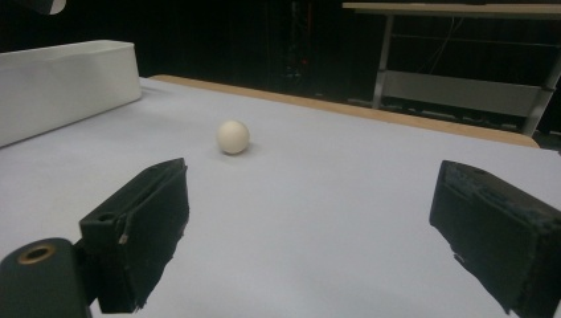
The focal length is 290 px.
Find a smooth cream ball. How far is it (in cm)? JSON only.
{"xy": [232, 135], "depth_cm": 32.6}
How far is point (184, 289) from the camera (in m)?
0.193
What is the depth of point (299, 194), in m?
0.281
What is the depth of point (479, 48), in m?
1.580
